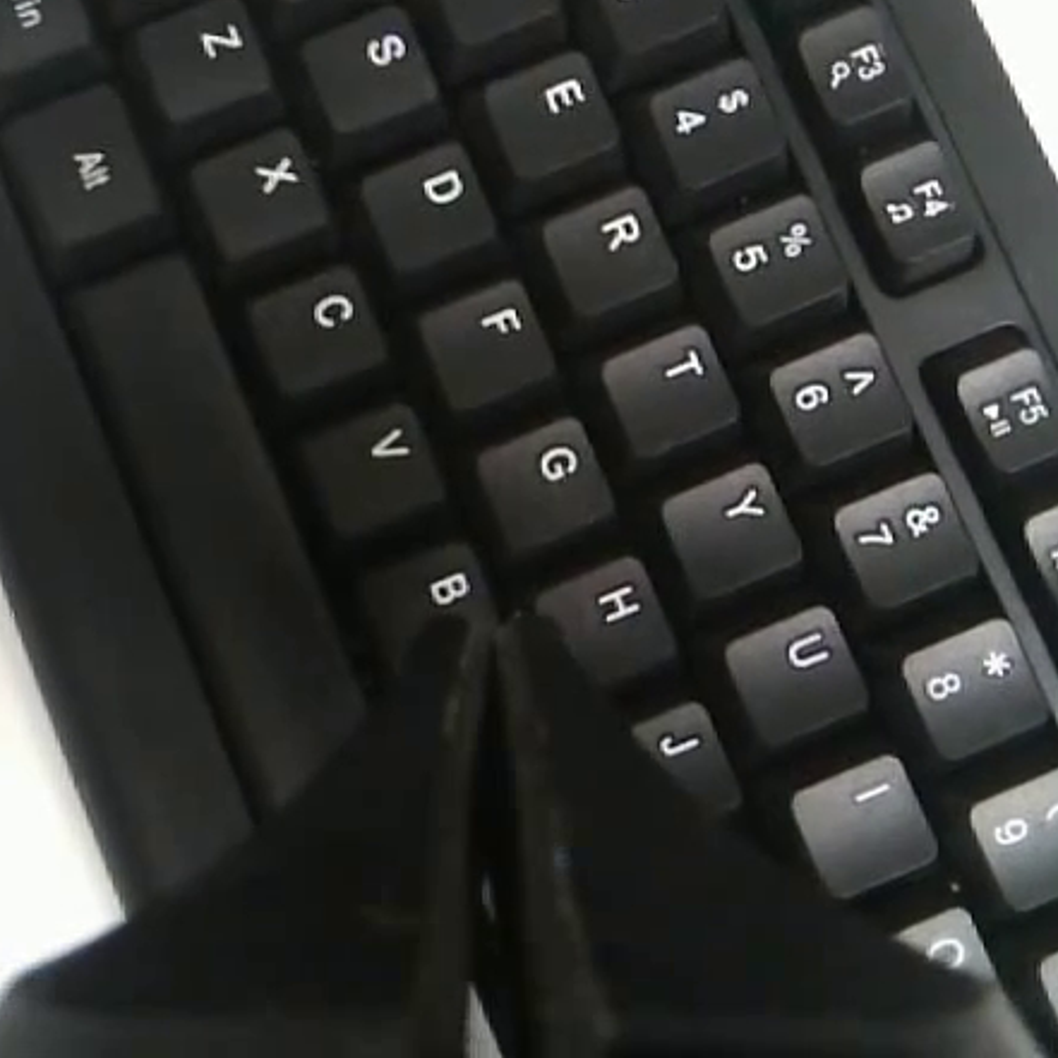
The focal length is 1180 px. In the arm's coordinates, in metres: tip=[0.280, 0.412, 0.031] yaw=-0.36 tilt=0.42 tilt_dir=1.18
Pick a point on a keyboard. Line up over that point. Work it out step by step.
Keyboard: pixel (612, 272)
Where the gripper would land: (480, 724)
Error right in the image ~ 0.016 m
Error up in the image ~ 0.056 m
Image right, in the arm's axes = (cos(yaw), sin(yaw)) = (cos(-0.36), sin(-0.36)) = (0.936, -0.352)
Image up, in the arm's axes = (-sin(yaw), cos(yaw)) = (0.352, 0.936)
Move = error right * image right + error up * image up = 0.016 * (0.936, -0.352) + 0.056 * (0.352, 0.936) = (0.035, 0.047) m
Target = tip + move = (0.280, 0.412) + (0.035, 0.047) = (0.315, 0.459) m
Length of the move = sqrt(0.035**2 + 0.047**2) = 0.059 m
Already lined up (within 0.02 m)? 0.059 >= 0.02, so no
